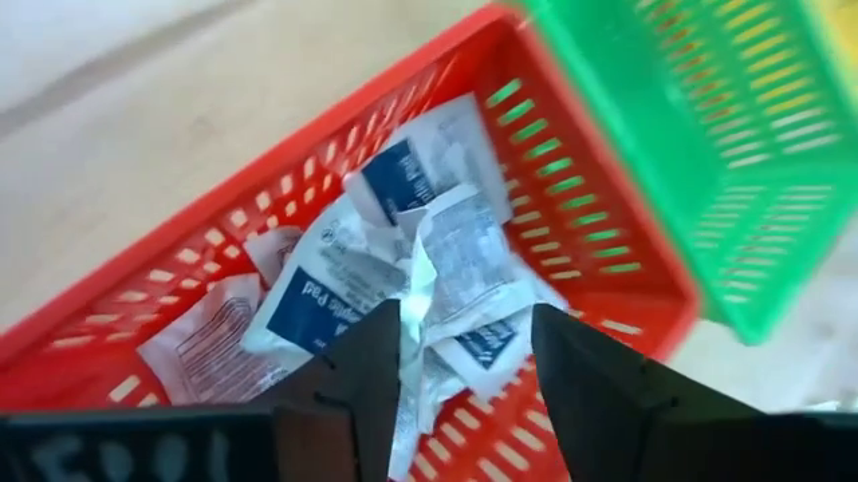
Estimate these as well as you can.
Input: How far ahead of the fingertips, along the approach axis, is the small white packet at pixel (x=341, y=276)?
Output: 16 mm
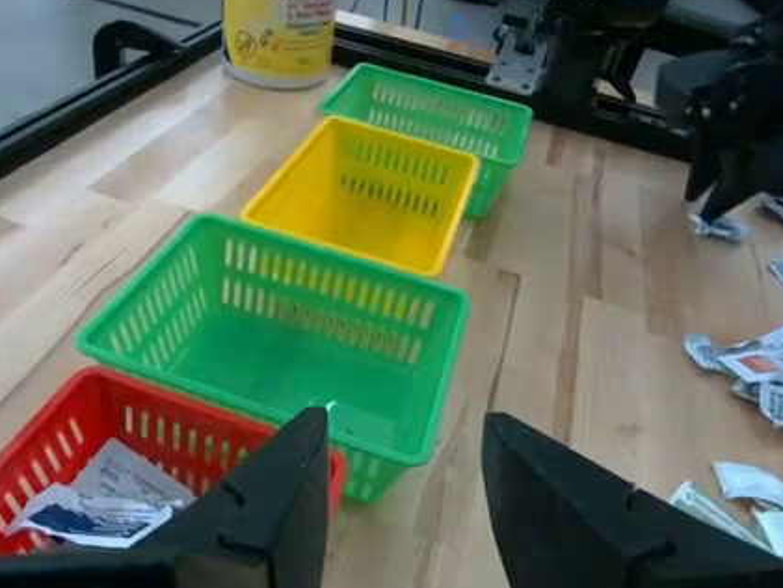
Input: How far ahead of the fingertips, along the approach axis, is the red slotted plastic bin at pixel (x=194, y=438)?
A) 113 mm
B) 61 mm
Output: A
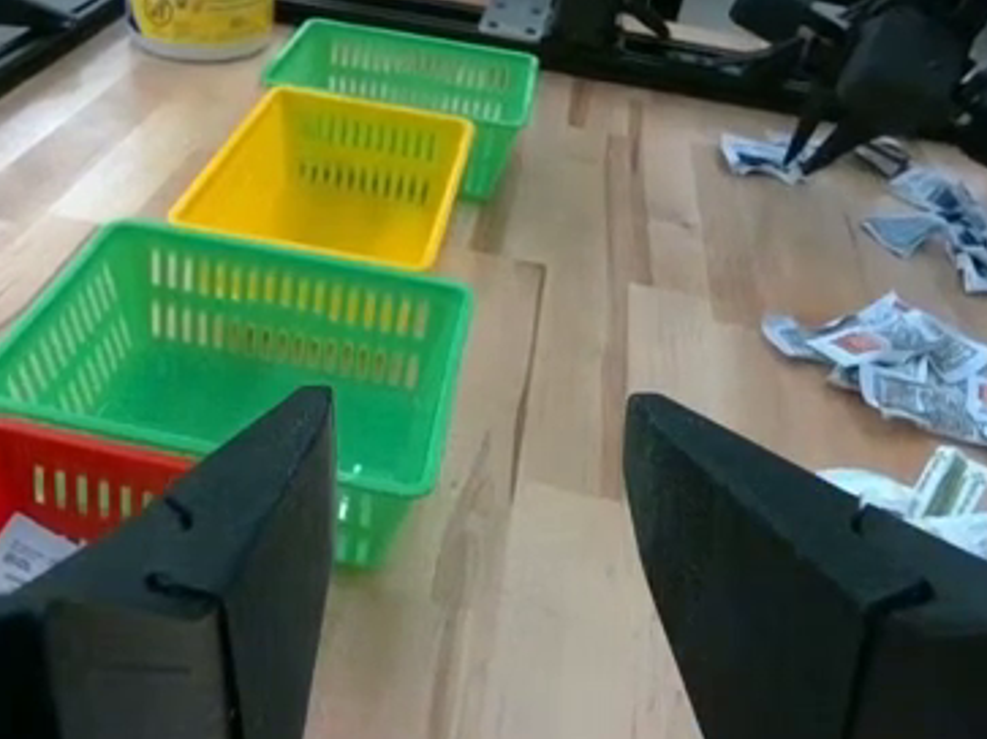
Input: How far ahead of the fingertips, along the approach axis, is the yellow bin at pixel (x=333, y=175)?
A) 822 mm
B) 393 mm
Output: B
